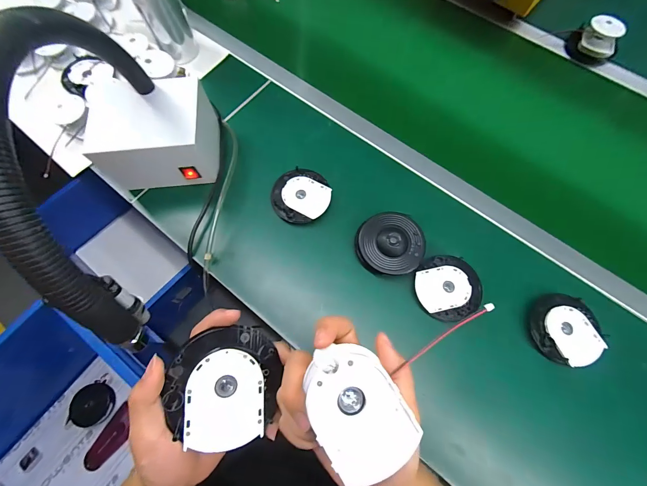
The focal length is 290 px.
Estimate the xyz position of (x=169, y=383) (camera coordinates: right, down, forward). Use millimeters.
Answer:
(-123, 112, 236)

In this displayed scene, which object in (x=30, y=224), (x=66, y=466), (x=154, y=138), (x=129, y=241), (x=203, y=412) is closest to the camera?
(x=30, y=224)

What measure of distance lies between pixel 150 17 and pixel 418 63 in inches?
26.94

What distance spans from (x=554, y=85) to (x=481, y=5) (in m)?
0.251

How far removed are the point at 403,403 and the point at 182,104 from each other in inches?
18.71

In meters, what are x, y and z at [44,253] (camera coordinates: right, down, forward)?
(-0.197, 0.007, 0.208)

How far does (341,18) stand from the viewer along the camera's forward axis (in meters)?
0.840

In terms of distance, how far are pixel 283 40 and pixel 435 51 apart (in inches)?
17.42

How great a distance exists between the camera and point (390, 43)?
0.852m

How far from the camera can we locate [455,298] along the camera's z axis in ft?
1.394

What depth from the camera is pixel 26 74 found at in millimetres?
570

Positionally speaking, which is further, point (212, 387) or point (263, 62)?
point (263, 62)

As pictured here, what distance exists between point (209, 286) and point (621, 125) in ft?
3.033

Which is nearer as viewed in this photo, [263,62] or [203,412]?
[203,412]

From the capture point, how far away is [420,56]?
84.7 centimetres

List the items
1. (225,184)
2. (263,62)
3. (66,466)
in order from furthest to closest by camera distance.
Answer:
1. (66,466)
2. (263,62)
3. (225,184)

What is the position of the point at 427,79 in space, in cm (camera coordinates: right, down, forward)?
(30.6, -48.3, 87.1)

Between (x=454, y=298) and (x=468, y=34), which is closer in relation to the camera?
(x=454, y=298)

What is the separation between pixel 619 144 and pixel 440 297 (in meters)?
0.647

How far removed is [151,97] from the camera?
445 mm

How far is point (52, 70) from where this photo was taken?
57.9 centimetres

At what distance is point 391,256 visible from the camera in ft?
1.398

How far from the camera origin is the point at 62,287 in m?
0.223
